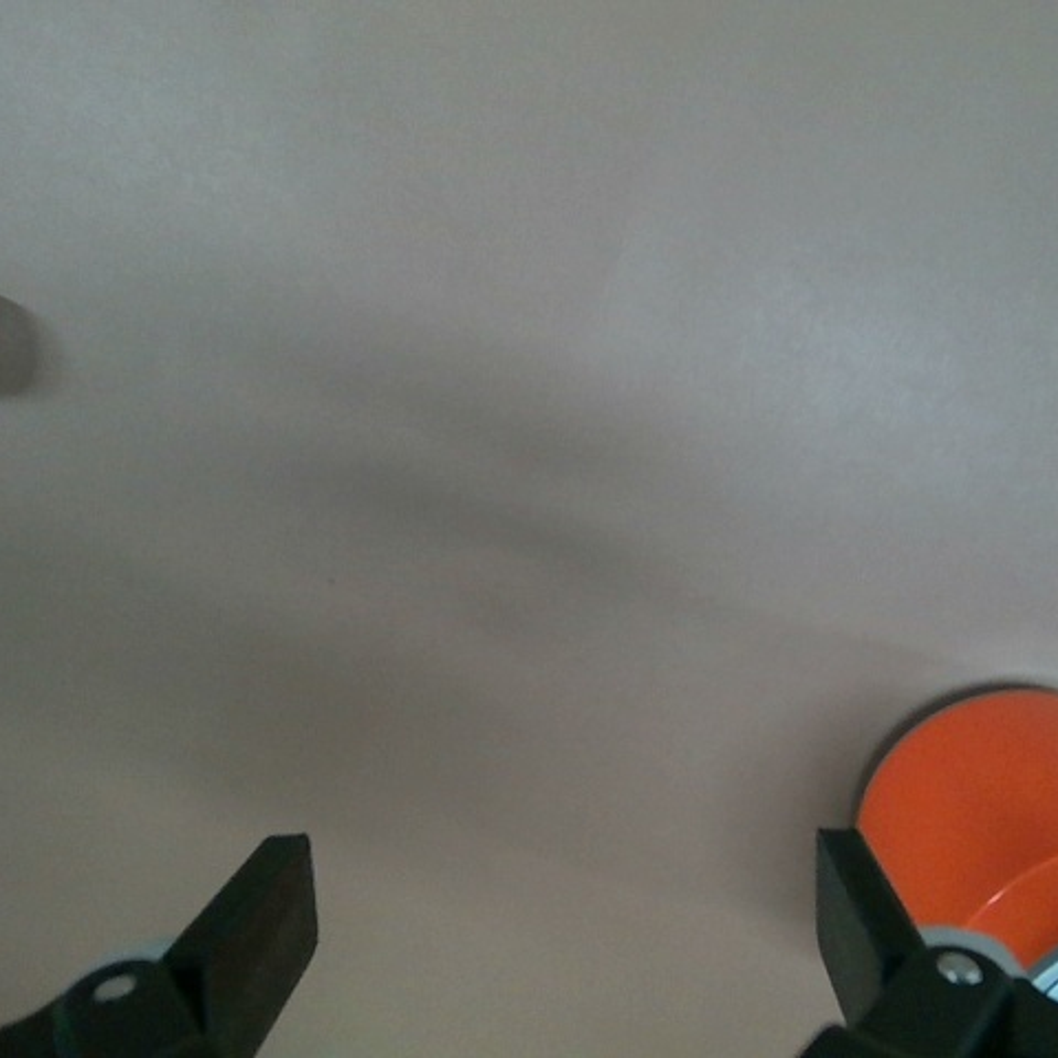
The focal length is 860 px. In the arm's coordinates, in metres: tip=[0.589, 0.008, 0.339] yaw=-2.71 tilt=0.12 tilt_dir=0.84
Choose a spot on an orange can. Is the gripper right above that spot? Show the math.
Orange can: at (1021, 816)
Where the gripper would land: (664, 538)
Gap right in the image: about 0.164 m
Gap up in the image: about -0.099 m
Image right, in the arm's axes = (cos(yaw), sin(yaw)) = (cos(-2.71), sin(-2.71)) = (-0.908, -0.418)
Image up, in the arm's axes = (-sin(yaw), cos(yaw)) = (0.418, -0.908)
Move = gap right * image right + gap up * image up = 0.164 * (-0.908, -0.418) + (-0.099) * (0.418, -0.908) = (-0.190, 0.021) m
New position = tip + move = (0.589, 0.008) + (-0.190, 0.021) = (0.399, 0.029) m
Length of the move = sqrt((-0.190)^2 + 0.021^2) = 0.191 m
Lined up (within 0.02 m)? 0.191 >= 0.02, so no
